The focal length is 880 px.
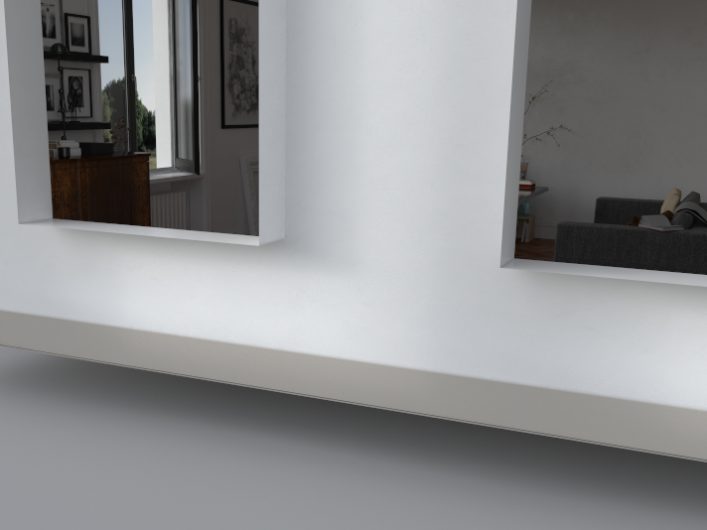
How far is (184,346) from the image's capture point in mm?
5270

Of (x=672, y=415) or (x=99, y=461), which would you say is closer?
(x=672, y=415)

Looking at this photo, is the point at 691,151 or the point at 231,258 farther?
the point at 691,151

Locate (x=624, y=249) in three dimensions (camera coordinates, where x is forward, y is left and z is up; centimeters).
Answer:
(746, -226, 12)

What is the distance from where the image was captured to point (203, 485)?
4658 millimetres

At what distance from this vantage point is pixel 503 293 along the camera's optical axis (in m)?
4.46

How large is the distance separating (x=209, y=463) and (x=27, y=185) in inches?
78.9

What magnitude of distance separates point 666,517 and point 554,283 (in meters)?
1.34

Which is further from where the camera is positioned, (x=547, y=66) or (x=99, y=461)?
(x=547, y=66)

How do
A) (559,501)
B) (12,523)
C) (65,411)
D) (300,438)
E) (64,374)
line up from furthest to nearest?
(64,374) → (65,411) → (300,438) → (559,501) → (12,523)

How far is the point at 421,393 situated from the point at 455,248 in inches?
32.0

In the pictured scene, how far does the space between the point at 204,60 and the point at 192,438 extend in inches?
183

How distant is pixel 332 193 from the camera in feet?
15.6

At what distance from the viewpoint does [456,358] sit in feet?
15.1

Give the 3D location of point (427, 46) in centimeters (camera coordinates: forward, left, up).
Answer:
(442, -36, 107)

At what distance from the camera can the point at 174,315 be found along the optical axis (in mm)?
5261

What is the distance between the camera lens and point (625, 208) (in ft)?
32.0

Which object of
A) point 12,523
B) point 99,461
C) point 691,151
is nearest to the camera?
point 12,523

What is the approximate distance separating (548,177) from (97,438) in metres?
7.38

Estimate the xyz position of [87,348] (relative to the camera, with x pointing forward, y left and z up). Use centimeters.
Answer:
(556, 170, -54)

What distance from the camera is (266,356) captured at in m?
5.06

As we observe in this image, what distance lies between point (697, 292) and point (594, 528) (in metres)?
1.25

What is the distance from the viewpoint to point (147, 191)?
7.03 m
